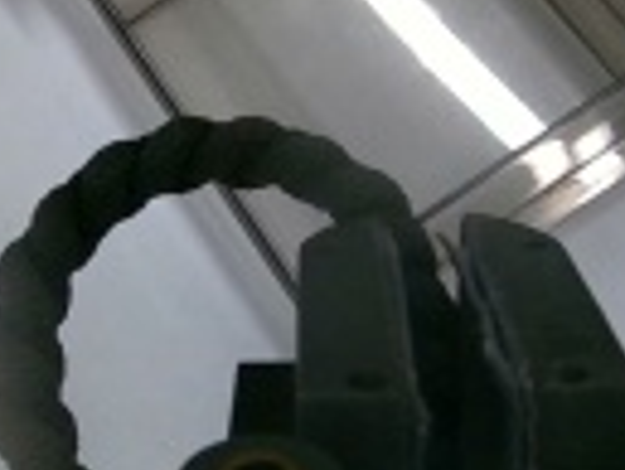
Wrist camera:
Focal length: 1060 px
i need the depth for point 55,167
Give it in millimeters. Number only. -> 193
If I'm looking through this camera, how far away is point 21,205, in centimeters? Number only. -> 19.2
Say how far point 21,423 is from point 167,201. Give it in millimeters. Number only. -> 98
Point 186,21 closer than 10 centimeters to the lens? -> No.
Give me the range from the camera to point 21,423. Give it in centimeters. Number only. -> 9.3
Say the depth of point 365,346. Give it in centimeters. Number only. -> 8.0
